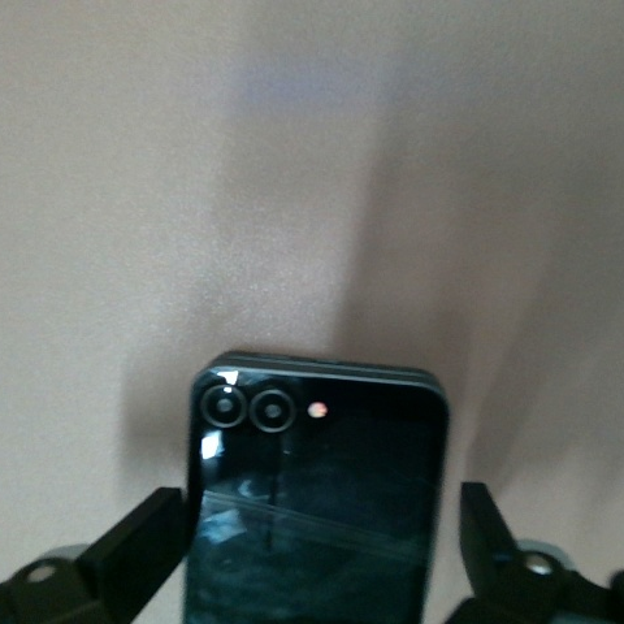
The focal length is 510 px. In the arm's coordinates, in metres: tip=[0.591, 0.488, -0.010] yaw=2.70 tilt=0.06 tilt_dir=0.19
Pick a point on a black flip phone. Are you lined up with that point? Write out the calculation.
Black flip phone: pixel (317, 454)
Where the gripper would land: (326, 497)
Offset right in the image ≈ 0.000 m
Offset up in the image ≈ 0.023 m
Image right, in the arm's axes = (cos(yaw), sin(yaw)) = (cos(2.70), sin(2.70)) = (-0.904, 0.427)
Image up, in the arm's axes = (-sin(yaw), cos(yaw)) = (-0.427, -0.904)
Move = offset right × image right + offset up × image up = 0.000 × (-0.904, 0.427) + 0.023 × (-0.427, -0.904) = (-0.010, -0.021) m
Target = tip + move = (0.591, 0.488) + (-0.010, -0.021) = (0.581, 0.467) m
Length of the move = √((-0.010)² + (-0.021)²) = 0.023 m
Lined up (within 0.02 m)? 0.023 ≥ 0.02, so no
